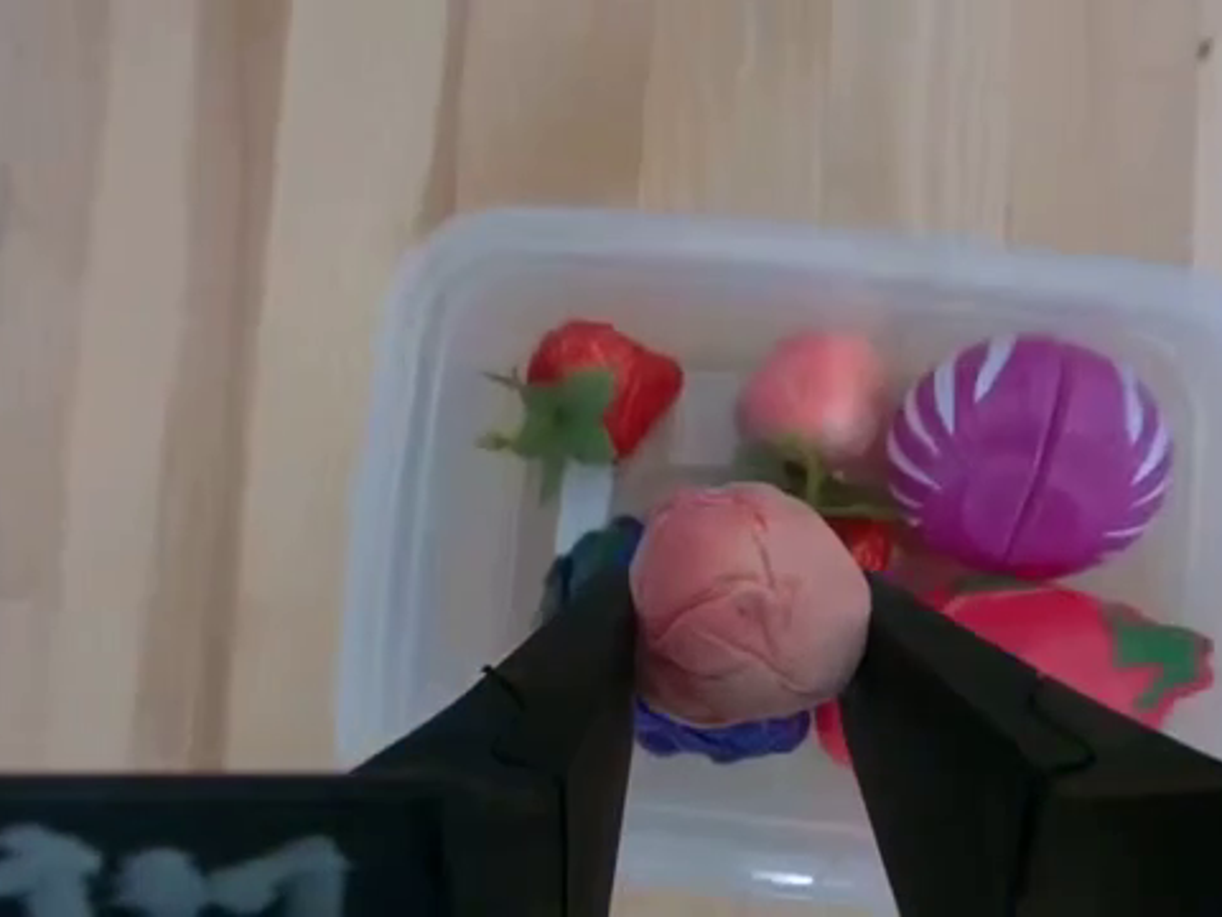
The side of the image the magenta cabbage must move toward to reach the strawberry @ 591,383 is the left.
The round pink-red toy fruit @ 749,604 sits, compared with the magenta cabbage, to the left in the photo.
With the magenta cabbage as reference, camera depth of the round pink-red toy fruit @ 749,604: closer.
The way the strawberry @ 591,383 must go, vertically in the frame, to land at the round pink-red toy fruit @ 749,604 is down.
Vertical direction of the magenta cabbage from the round pink-red toy fruit @ 749,604 in the frame: up
Pushing the strawberry @ 591,383 to the round pink-red toy fruit @ 749,604 moves it, in depth from the camera, closer
